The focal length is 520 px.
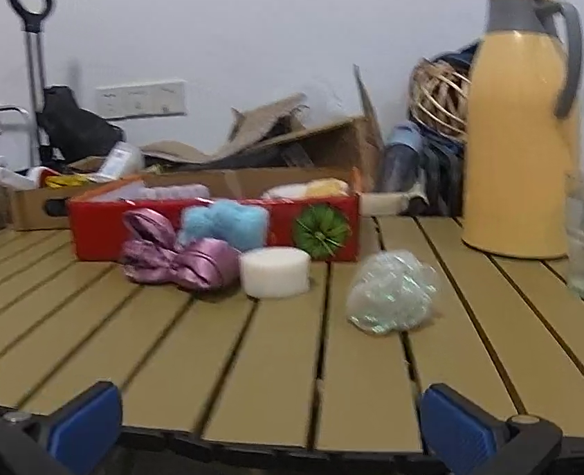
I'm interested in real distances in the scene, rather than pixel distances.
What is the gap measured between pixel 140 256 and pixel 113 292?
0.04 meters

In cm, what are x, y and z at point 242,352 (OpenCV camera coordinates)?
(-3.4, 7.8, 34.4)

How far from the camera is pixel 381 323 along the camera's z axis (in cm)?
35.8

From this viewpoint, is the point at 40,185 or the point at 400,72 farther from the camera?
the point at 400,72

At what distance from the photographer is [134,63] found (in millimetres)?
1278

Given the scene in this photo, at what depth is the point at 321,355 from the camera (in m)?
0.34

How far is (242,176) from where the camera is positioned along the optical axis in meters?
0.75

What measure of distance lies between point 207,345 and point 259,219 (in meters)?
0.16

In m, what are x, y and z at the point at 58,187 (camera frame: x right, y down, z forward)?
(-0.354, -0.080, 0.728)

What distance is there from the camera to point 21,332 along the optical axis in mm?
377

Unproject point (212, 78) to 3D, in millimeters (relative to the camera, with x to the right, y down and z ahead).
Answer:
(-201, -411, 1276)

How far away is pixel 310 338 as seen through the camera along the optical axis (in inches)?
14.20

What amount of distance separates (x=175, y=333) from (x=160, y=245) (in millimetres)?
132

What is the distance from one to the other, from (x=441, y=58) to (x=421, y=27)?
5.48 inches

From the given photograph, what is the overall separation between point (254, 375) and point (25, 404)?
0.14m

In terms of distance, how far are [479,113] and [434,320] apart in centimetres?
26.9

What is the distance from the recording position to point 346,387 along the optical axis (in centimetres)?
29.6

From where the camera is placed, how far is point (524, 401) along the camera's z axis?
264 mm

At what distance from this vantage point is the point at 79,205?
0.54 m

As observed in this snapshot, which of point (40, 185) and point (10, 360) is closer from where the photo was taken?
point (10, 360)

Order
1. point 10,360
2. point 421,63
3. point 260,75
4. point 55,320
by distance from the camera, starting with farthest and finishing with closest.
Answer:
point 260,75
point 421,63
point 55,320
point 10,360

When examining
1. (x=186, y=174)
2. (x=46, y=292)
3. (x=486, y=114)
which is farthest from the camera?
(x=186, y=174)

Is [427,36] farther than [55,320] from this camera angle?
Yes
